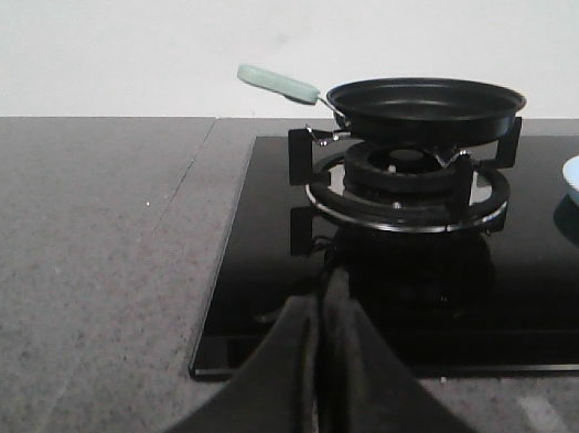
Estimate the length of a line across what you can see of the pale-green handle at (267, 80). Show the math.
Physical size ≈ 6.3 cm
Edges: (238, 71), (318, 97)
Size in the image = √((318 − 238)² + (97 − 71)²) = 84 px
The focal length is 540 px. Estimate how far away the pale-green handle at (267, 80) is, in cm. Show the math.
Depth = focal length × physical size ÷ size in the image = 540 × 6.3 ÷ 84 = 40.5 cm
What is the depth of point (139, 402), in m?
0.260
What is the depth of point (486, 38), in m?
0.705
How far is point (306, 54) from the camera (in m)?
0.706
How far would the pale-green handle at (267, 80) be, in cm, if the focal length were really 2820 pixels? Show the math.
Depth = focal length × physical size ÷ size in the image = 2820 × 6.3 ÷ 84 = 211.5 cm
